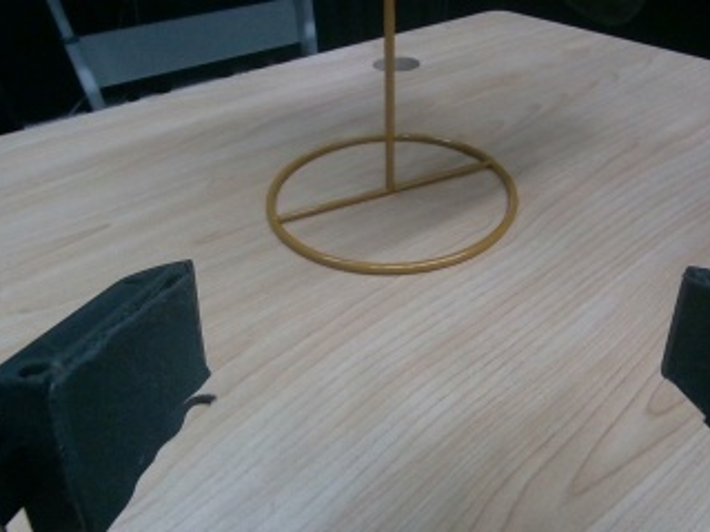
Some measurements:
I'd like the distance from the camera to pixel (x=449, y=502).
approx. 164 millimetres
Compared with pixel (x=285, y=253), is pixel (x=688, y=333) closer to the camera?
yep
How much distance separates the camera from the gold stand @ (x=393, y=205)?
approx. 305 millimetres
